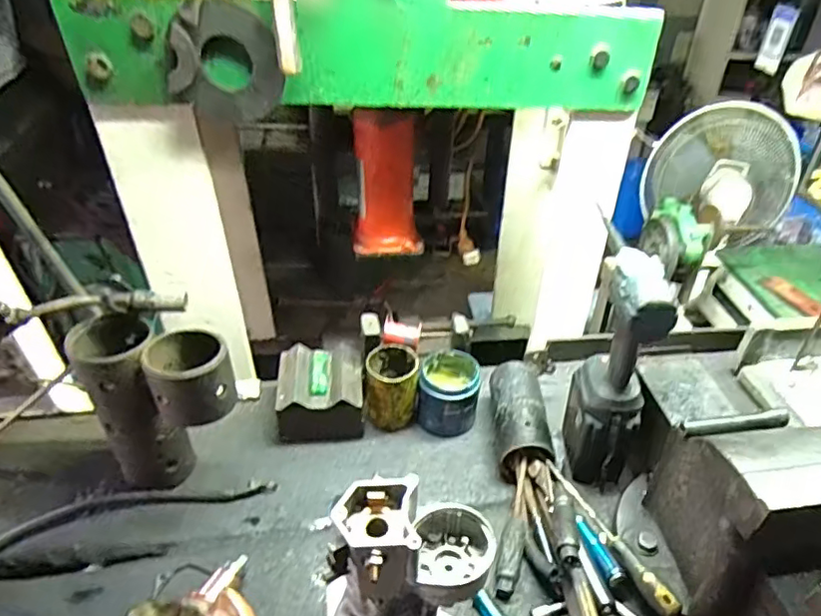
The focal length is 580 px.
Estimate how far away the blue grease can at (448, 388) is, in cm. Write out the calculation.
Opposite edges: (449, 349), (448, 437)
True span parallel to the image plane ≈ 13.6 cm
Span in pixels = √((449 − 448)² + (437 − 349)²) = 88 px
Depth = focal length × true span / span in pixels = 580 × 13.6 / 88 = 89.6 cm
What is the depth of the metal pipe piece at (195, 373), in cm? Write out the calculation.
Opposite edges: (183, 329), (183, 429)
True span parallel to the image plane ≈ 11.7 cm
Span in pixels = 429 − 329 = 100 px
Depth = focal length × true span / span in pixels = 580 × 11.7 / 100 = 67.9 cm
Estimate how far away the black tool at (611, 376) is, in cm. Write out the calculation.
Opposite edges: (652, 256), (586, 485)
True span parallel to the image plane ≈ 31.6 cm
Span in pixels = √((652 − 586)² + (485 − 256)²) = 238 px
Depth = focal length × true span / span in pixels = 580 × 31.6 / 238 = 77.0 cm
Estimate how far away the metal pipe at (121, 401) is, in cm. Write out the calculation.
Opposite edges: (97, 314), (160, 490)
True span parallel to the image plane ≈ 23.6 cm
Span in pixels = √((160 − 97)² + (490 − 314)²) = 187 px
Depth = focal length × true span / span in pixels = 580 × 23.6 / 187 = 73.2 cm
